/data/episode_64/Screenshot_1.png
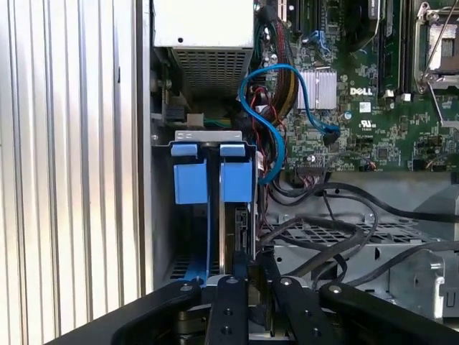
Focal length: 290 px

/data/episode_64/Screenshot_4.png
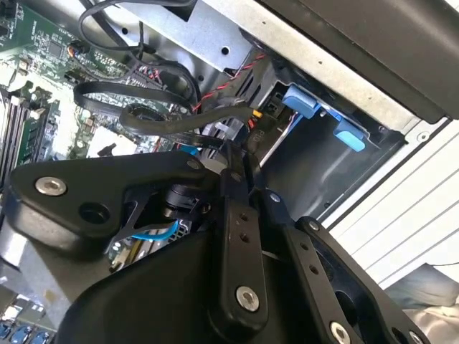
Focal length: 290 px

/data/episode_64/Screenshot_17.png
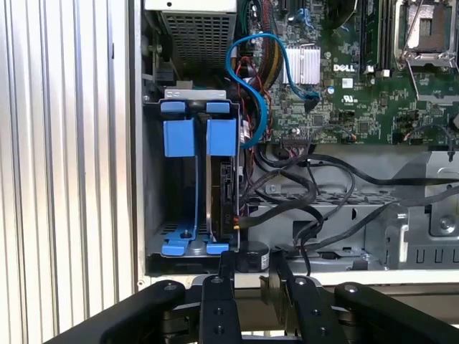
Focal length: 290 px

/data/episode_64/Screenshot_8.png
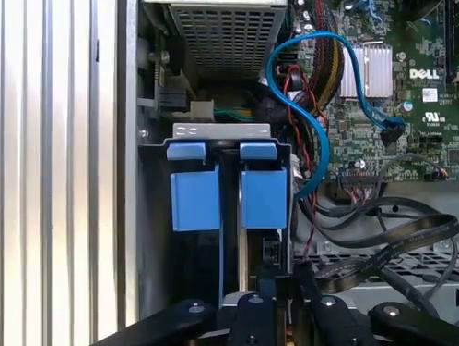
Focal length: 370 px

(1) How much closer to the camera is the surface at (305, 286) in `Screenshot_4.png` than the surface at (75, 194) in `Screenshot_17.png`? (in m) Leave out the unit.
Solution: 0.275
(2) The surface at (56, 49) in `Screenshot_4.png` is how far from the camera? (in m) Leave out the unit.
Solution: 0.271
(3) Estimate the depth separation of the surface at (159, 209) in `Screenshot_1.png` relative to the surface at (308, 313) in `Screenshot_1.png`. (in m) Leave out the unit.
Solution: 0.128
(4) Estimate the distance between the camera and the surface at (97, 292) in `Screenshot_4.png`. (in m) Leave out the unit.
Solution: 0.060
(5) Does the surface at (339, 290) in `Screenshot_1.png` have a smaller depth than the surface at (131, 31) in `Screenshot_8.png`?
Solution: Yes
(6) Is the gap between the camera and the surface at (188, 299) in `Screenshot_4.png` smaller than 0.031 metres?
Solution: No
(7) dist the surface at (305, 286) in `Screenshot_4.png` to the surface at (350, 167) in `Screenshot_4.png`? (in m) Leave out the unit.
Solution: 0.111
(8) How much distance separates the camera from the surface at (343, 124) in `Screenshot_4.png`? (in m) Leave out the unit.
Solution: 0.144
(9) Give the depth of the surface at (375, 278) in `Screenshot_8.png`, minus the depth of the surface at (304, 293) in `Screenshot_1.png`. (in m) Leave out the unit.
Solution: 0.138
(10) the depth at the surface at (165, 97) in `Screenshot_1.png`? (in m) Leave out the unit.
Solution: 0.203
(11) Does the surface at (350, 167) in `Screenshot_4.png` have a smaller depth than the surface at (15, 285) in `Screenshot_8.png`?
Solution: Yes
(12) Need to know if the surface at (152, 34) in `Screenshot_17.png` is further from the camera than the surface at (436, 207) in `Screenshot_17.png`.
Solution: No
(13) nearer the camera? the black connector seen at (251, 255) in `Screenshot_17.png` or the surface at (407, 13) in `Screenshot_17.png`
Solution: black connector seen at (251, 255) in `Screenshot_17.png`
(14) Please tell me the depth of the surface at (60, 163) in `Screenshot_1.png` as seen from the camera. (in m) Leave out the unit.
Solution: 0.332
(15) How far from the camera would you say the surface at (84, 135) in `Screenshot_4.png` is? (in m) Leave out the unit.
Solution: 0.315
